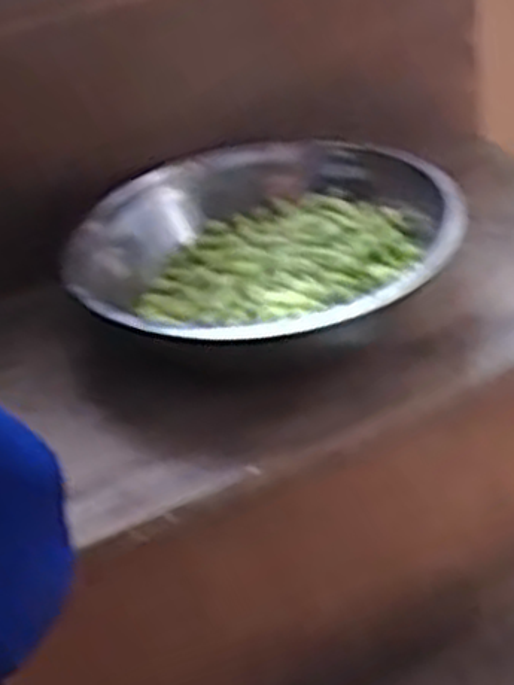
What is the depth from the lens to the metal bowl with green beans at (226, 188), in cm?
70.1
